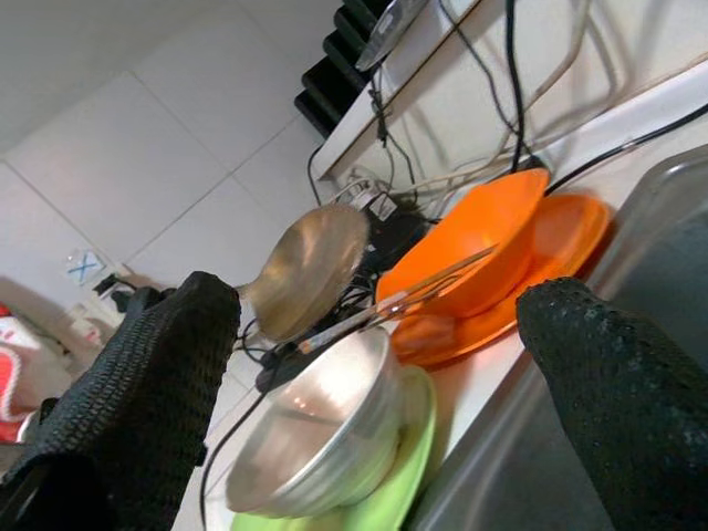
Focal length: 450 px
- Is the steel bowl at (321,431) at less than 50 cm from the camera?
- Yes.
